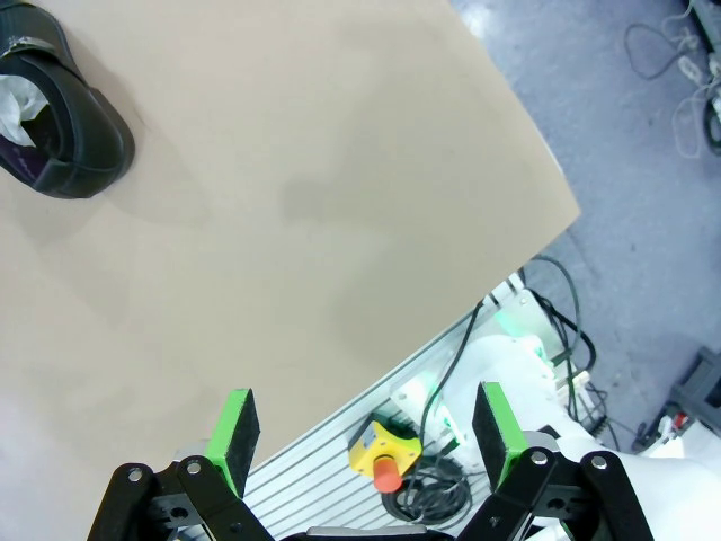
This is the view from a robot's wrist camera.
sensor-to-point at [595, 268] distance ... 1.40m
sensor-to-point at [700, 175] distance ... 1.33m
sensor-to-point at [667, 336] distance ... 1.59m
